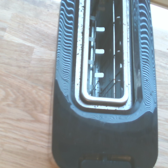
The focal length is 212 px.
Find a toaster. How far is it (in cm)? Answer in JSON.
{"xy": [103, 132], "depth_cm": 15.2}
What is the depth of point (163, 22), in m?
0.38
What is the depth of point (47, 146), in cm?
29.7
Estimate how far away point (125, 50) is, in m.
0.18
